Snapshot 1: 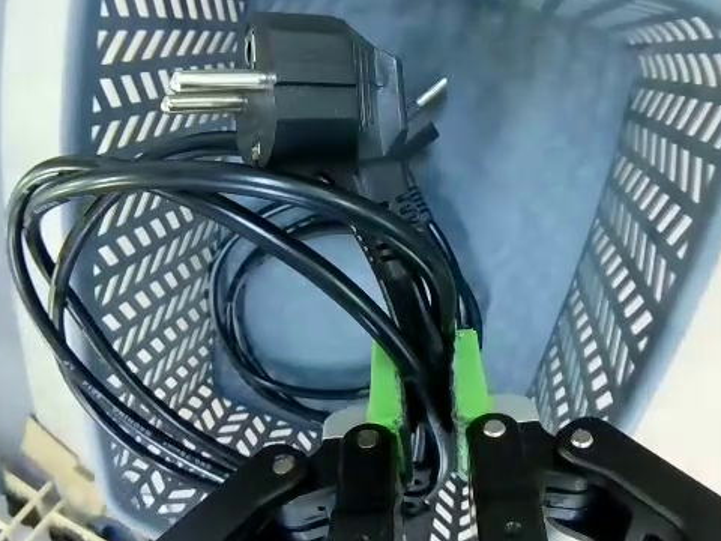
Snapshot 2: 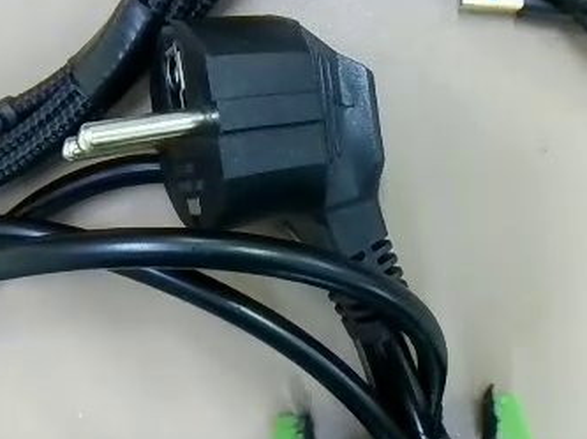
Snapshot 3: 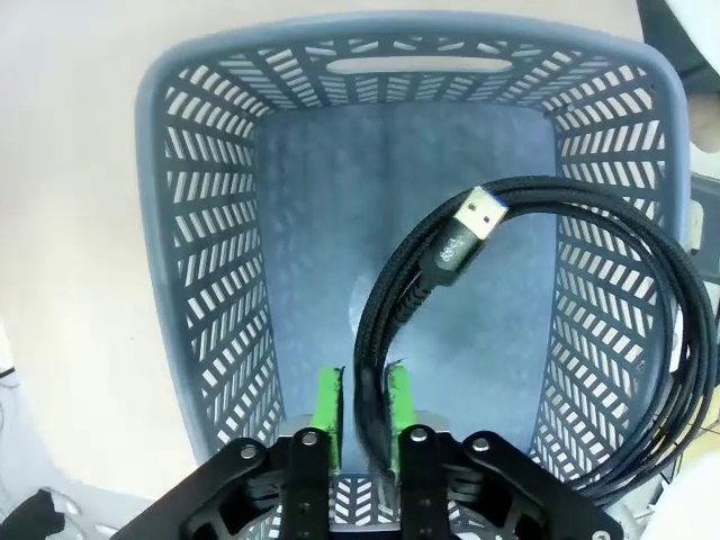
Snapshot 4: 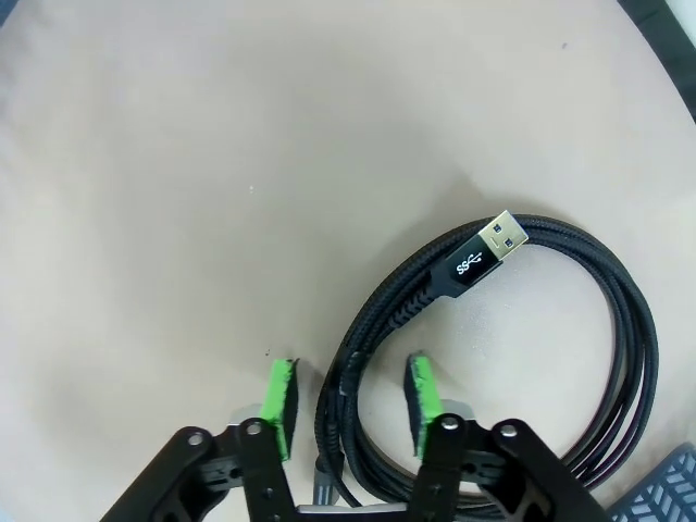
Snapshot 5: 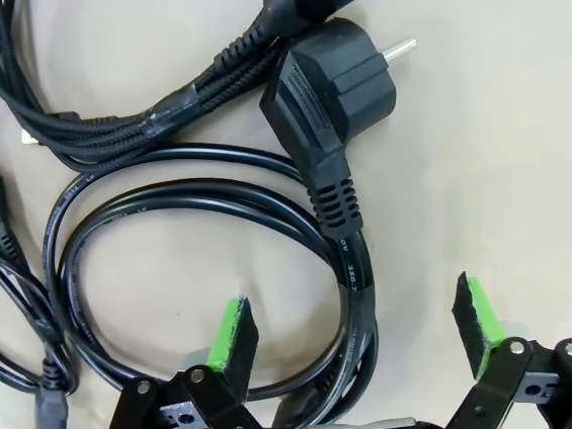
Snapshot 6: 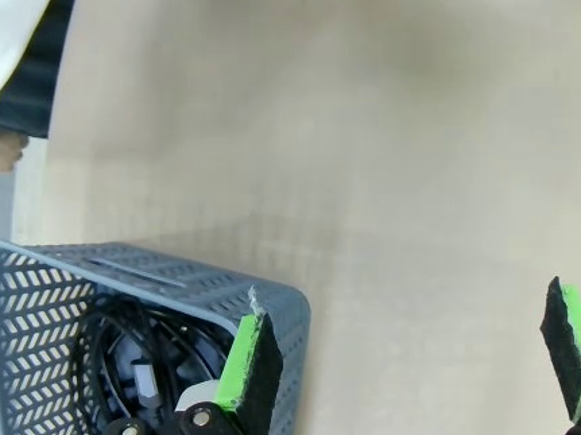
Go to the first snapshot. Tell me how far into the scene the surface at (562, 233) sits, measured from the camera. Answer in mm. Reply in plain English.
268 mm from the camera.
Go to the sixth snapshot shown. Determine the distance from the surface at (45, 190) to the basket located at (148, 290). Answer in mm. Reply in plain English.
About 258 mm apart.
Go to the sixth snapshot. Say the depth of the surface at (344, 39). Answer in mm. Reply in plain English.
About 339 mm from the camera.
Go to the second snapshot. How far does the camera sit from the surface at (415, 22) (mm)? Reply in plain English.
126 mm, roughly.
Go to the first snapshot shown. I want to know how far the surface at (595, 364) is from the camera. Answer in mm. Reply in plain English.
That's 210 mm.
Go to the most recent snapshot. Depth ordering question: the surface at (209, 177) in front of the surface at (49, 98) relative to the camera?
yes
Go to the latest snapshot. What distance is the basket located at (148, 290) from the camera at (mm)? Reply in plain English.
It's 266 mm away.
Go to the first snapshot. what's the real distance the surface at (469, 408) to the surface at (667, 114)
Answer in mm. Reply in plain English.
About 143 mm, straight-line.
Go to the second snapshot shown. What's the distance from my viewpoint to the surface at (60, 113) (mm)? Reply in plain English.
Estimated at 121 mm.
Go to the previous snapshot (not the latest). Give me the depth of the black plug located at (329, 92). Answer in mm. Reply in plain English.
I'd say 102 mm.
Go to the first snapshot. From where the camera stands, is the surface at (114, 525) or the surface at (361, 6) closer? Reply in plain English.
The surface at (361, 6) is nearer the lens.
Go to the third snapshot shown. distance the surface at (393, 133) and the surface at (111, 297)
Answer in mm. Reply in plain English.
Around 247 mm, point to point.
